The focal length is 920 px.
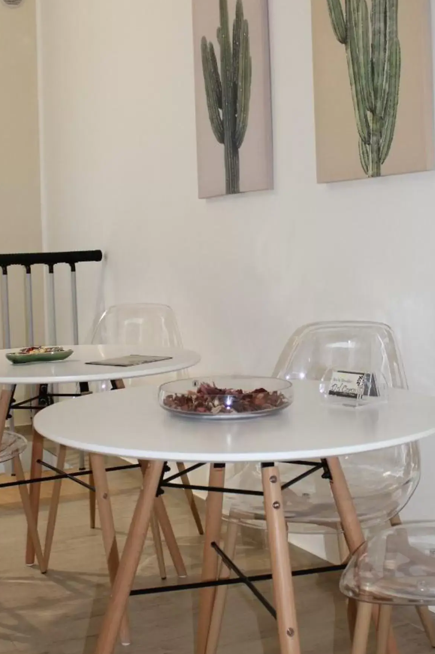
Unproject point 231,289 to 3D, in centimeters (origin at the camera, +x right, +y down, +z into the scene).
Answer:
(5, -14, 341)

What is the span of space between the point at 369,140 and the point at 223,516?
1.11 metres

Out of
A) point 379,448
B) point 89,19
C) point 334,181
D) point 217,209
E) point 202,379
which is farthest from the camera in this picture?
point 89,19

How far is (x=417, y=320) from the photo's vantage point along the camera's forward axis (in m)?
2.46

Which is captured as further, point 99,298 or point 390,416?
point 99,298

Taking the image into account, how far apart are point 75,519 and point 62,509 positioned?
0.17 metres

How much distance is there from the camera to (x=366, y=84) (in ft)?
8.31

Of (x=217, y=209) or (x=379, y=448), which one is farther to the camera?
(x=217, y=209)

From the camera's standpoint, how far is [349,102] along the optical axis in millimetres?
2611

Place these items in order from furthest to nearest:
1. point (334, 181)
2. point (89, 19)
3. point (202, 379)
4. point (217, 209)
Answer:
point (89, 19)
point (217, 209)
point (334, 181)
point (202, 379)

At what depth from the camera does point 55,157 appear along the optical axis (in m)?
5.21

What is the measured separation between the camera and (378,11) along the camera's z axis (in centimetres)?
245

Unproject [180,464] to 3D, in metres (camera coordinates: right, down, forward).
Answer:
(-0.12, 0.45, 3.00)

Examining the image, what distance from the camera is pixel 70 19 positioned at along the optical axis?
4.85 metres

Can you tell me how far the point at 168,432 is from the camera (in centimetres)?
170

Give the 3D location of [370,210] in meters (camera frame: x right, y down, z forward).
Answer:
(0.44, -0.33, 2.61)

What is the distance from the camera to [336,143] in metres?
2.69

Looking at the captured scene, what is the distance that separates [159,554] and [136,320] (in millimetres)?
929

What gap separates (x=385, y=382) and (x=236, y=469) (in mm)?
448

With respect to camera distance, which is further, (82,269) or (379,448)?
(82,269)

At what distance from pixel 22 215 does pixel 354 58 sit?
3.19m

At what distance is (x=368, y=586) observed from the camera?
1.57 metres

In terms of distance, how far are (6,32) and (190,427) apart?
4168mm
